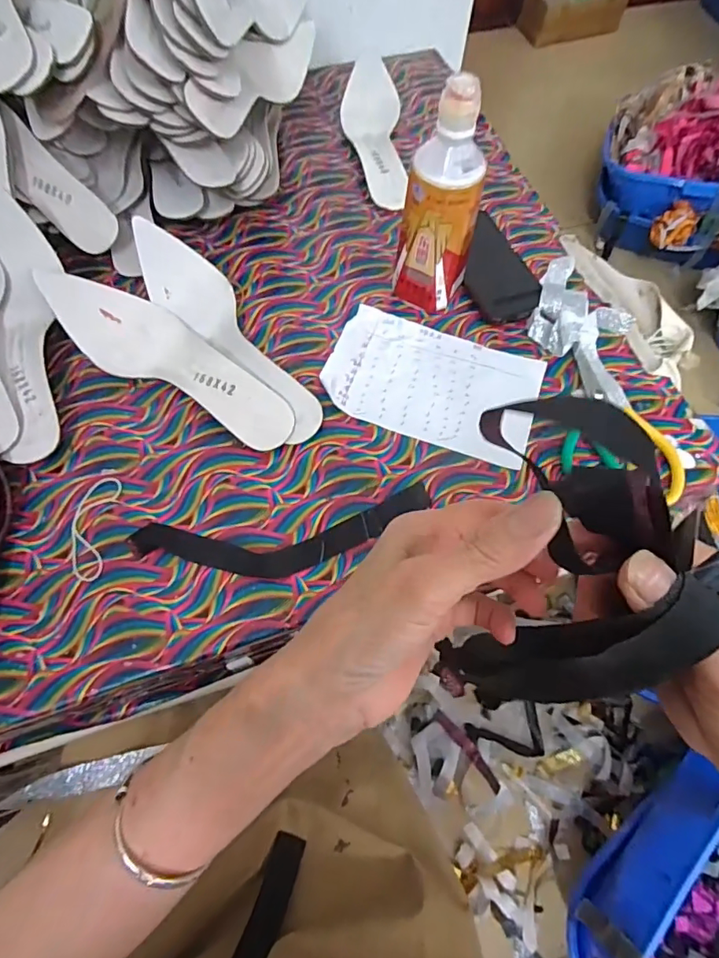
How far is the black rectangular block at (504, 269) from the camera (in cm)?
55.1
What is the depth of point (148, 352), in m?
0.429
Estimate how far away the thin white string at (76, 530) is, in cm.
41.3
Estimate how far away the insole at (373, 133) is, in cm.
62.5
